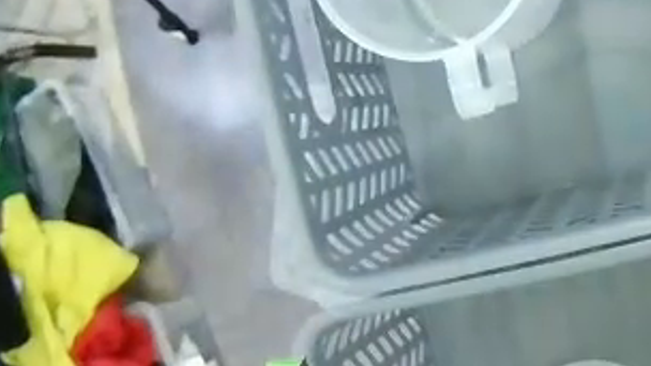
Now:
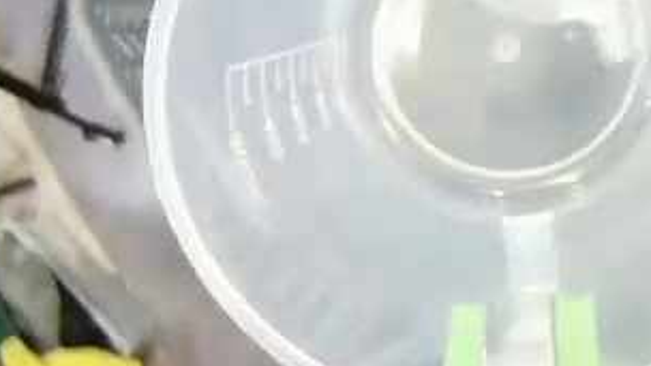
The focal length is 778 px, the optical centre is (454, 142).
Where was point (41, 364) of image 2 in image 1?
[39, 228]
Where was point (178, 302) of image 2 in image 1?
[195, 215]
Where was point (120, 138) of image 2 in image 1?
[195, 36]
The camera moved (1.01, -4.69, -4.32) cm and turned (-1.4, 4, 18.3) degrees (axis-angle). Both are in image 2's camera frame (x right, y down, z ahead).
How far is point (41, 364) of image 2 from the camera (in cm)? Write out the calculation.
Same point in image 1: (39, 228)
Lens distortion: too large to triangulate
Estimated depth ≈ 132.5 cm
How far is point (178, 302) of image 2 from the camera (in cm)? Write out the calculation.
Same point in image 1: (195, 215)
Lens distortion: too large to triangulate
Estimated depth ≈ 147.9 cm
